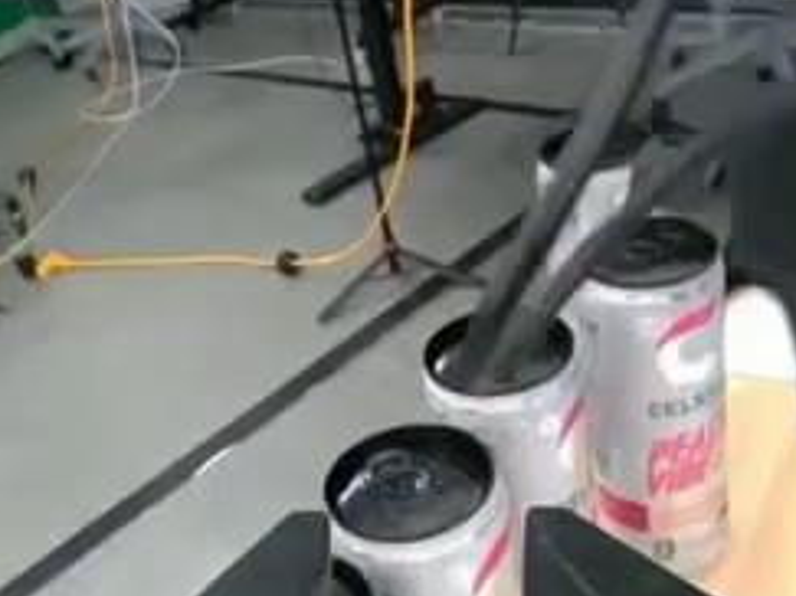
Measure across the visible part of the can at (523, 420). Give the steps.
Physical size ≈ 5.2 cm
Endpoints: (443, 420), (584, 420)
Size in pixels = 584 − 443 = 141 px
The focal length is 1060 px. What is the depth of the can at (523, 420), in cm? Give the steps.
Distance = focal length × physical size ÷ size in pixels = 1060 × 5.2 ÷ 141 = 39.1 cm
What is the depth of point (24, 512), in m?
2.137
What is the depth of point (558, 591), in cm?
9.1
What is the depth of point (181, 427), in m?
2.271
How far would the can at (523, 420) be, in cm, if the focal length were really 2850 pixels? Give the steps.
Distance = focal length × physical size ÷ size in pixels = 2850 × 5.2 ÷ 141 = 105.1 cm
